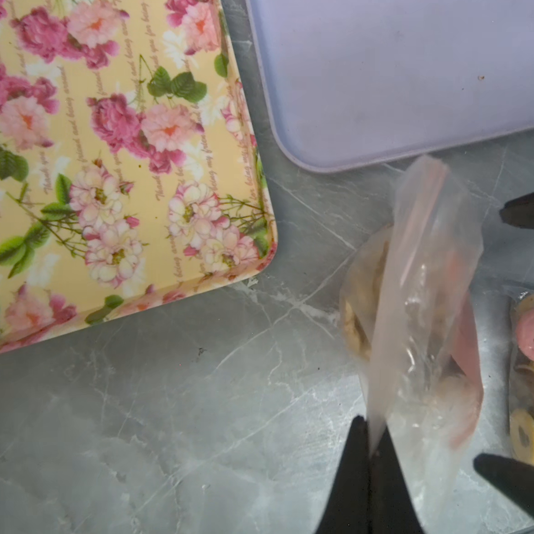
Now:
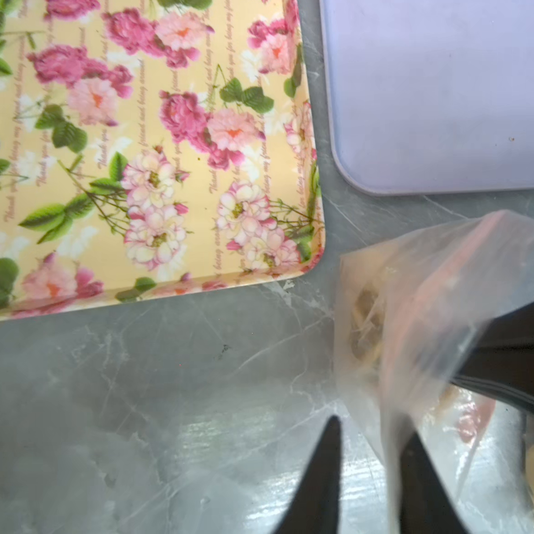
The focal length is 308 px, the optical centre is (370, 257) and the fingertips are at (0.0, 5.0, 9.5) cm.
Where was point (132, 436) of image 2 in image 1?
[132, 438]
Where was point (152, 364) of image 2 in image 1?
[137, 374]
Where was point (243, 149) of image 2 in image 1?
[183, 147]
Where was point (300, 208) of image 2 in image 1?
[251, 201]
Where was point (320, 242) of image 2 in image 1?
[273, 236]
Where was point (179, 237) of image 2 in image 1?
[136, 250]
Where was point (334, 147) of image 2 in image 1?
[275, 128]
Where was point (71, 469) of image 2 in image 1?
[86, 471]
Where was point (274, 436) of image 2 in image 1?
[259, 425]
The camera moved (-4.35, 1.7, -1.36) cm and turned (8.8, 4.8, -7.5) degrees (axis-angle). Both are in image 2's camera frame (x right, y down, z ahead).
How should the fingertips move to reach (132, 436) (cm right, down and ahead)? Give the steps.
In image 1: (132, 438)
Lens distortion: small
Corrected for the turn = (132, 438) rotated by (-8.8, -4.8, 7.5) degrees = (28, 485)
Parallax in x = 28 - 132 = -104 px
Pixels from centre = 28 - 370 = -342 px
Depth = (focal length × move right - pixels from centre × move ahead) / parallax = (308 × (-4.35) - (-342) × (-1.36)) / (-104) = (-1339.8 - 465.12) / (-104) = -1804.92 / (-104) = 17.4 cm
Right of the camera ≈ -13.5 cm
Down from the camera ≈ 9.5 cm
Offset = (right, down, depth) - fingertips = (-13.5, 9.5, 17.4) - (0.0, 5.0, 9.5) = (-13.5, 4.5, 7.9) cm
Between the fingers? no
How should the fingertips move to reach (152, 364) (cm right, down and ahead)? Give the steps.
In image 1: (137, 374)
Lens distortion: small
Corrected for the turn = (137, 374) rotated by (-8.8, -4.8, 7.5) degrees = (56, 404)
Parallax in x = 56 - 152 = -96 px
Pixels from centre = 56 - 370 = -314 px
Depth = (focal length × move right - pixels from centre × move ahead) / parallax = (308 × (-4.35) - (-314) × (-1.36)) / (-96) = (-1339.8 - 427.04) / (-96) = -1766.84 / (-96) = 18.4 cm
Right of the camera ≈ -13.0 cm
Down from the camera ≈ 6.0 cm
Offset = (right, down, depth) - fingertips = (-13.0, 6.0, 18.4) - (0.0, 5.0, 9.5) = (-13.0, 1.0, 8.9) cm
Between the fingers? no
